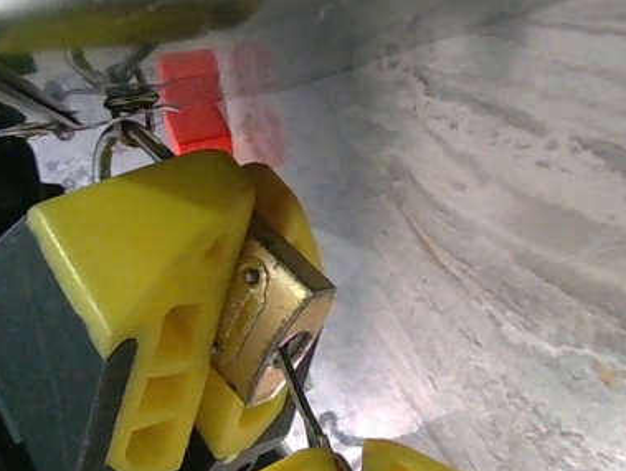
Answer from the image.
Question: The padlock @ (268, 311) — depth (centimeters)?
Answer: It's 12 cm away.

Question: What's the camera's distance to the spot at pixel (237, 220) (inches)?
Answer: 5 in, roughly.

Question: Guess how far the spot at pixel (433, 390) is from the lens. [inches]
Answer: Approximately 7 in.

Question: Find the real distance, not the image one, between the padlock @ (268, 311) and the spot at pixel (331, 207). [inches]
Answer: approx 4 in

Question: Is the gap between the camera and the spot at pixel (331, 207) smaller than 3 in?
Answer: no

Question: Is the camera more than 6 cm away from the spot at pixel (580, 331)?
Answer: yes

